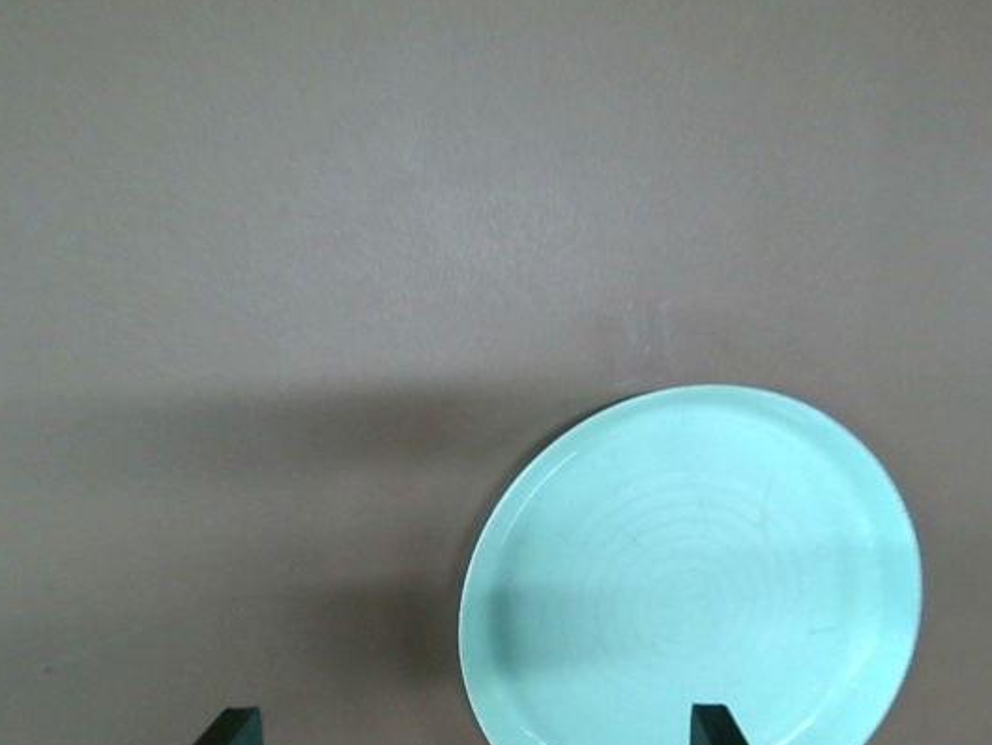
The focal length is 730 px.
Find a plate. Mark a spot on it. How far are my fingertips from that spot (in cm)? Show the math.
Where the fingertips would meet: pixel (476, 722), depth ≈ 16.4 cm
Plate: pixel (706, 543), depth ≈ 28.8 cm
Forward = object depth - fingertip depth = 28.8 - 16.4 = 12.4 cm
Right of the fingertips ≈ 8.3 cm
Down from the fingertips ≈ -2.4 cm
Distance = √(forward² + right² + down²) = √(12.4² + 8.3² + (-2.4)²) = 15.1 cm
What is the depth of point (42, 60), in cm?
23.2
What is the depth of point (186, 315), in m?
0.250
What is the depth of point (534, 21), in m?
0.249
